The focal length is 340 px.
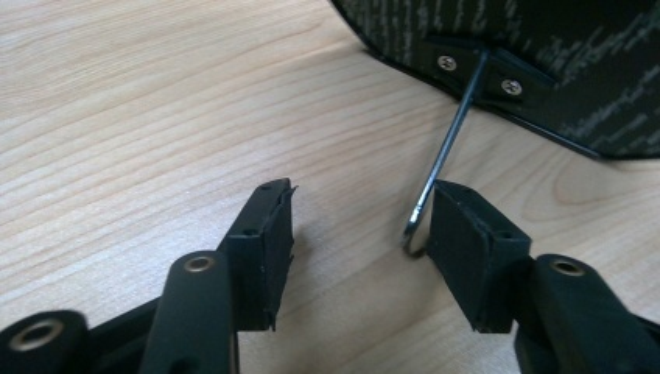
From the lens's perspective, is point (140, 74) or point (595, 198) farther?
point (140, 74)

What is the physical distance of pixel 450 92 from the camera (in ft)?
0.473

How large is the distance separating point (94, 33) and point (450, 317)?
19.9cm

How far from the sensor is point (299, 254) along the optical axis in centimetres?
10.7

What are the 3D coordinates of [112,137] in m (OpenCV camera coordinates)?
(-0.084, -0.019, 0.130)

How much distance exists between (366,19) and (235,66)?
6.1 centimetres

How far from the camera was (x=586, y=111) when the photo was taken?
0.370 feet

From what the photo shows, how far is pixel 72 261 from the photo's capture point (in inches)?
4.14

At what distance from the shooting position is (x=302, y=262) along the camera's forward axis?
0.347 feet

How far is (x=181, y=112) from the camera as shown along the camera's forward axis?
5.40 inches

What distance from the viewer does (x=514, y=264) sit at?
0.226ft

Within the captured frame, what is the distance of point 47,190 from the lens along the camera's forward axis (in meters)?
0.118

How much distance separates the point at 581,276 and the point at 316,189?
7.8 cm

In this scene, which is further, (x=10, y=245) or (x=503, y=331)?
(x=10, y=245)

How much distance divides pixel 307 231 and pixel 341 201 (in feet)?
0.052

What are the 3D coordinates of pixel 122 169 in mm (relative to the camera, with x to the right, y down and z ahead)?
(-76, -7, 123)

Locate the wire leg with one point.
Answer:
(447,148)

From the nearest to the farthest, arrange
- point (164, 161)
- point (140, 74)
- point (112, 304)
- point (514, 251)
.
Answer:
1. point (514, 251)
2. point (112, 304)
3. point (164, 161)
4. point (140, 74)
